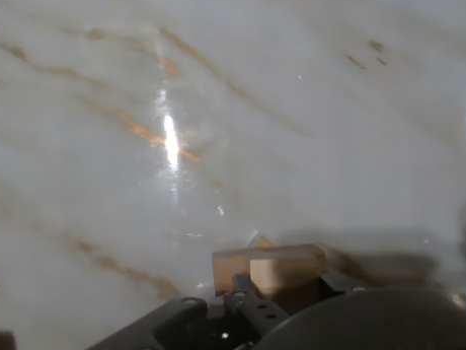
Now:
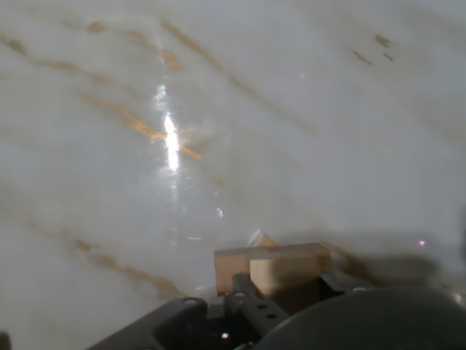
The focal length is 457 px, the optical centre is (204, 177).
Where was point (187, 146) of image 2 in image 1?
[186, 150]
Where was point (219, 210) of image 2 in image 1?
[220, 210]
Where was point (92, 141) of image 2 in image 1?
[93, 145]
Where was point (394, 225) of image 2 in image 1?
[388, 226]
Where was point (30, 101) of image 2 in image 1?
[32, 107]
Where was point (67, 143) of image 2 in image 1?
[68, 147]
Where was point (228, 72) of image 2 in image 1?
[225, 77]
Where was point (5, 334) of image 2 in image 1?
[10, 334]
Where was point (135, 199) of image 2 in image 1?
[135, 201]
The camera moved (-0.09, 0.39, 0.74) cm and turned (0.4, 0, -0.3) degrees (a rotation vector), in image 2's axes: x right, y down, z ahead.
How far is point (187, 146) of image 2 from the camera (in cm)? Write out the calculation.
In image 1: (186, 150)
Lens distortion: small
With the camera's turn undone = (186, 150) rotated by (-0.4, 0, 0.3) degrees = (186, 153)
Shift in y = 153 - 146 = 7 px, too small to triangulate
Depth by eye ~ 29.5 cm
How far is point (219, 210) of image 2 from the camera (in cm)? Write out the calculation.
In image 1: (220, 210)
Lens distortion: small
With the camera's turn undone = (220, 210) rotated by (-0.4, 0, 0.3) degrees = (220, 213)
Shift in y = 213 - 210 = 3 px, too small to triangulate
Depth by eye ~ 29.2 cm
